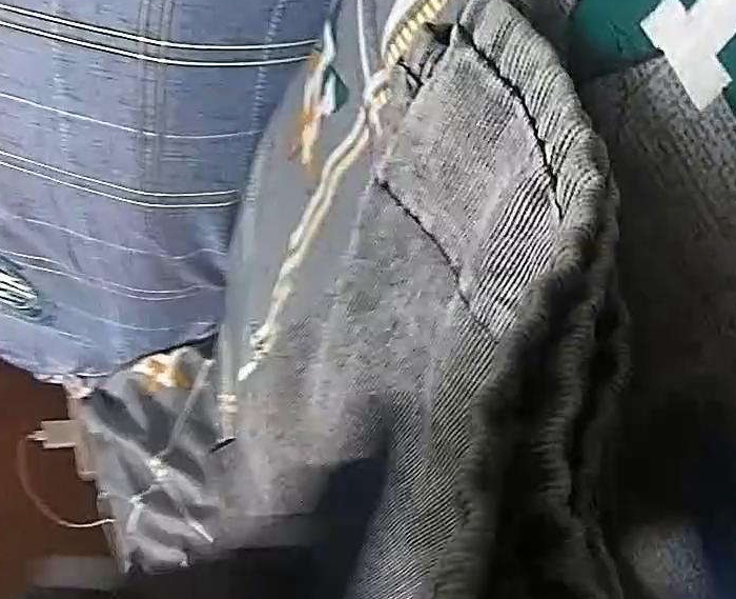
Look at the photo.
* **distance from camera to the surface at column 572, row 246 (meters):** 0.11
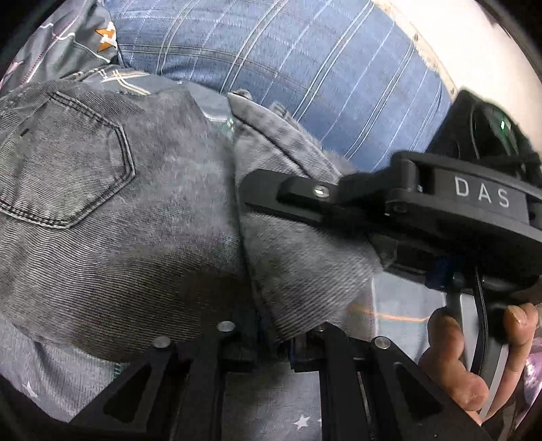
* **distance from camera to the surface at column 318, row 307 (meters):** 0.08
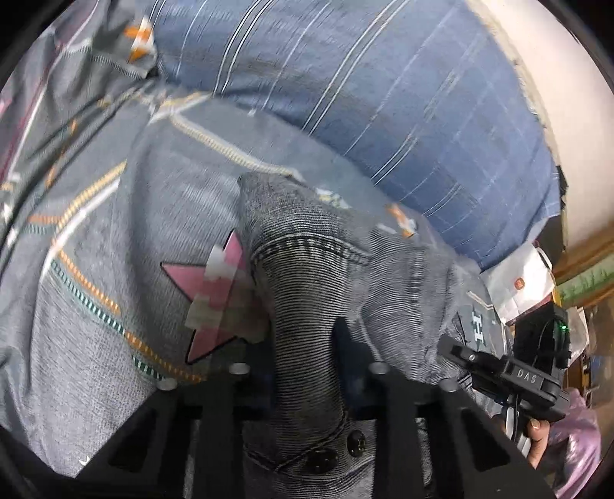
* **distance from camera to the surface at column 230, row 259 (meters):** 0.15
